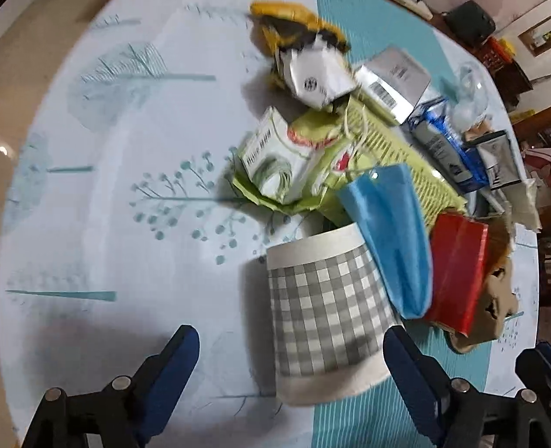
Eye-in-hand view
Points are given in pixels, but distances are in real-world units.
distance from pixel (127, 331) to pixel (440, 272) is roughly 0.214 m
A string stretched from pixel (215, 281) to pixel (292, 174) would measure 0.080 m.
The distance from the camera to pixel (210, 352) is 0.145 m.
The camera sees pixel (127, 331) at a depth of 0.135 m.
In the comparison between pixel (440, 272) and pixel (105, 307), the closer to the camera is pixel (105, 307).
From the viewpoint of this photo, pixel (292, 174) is 0.162 m away.
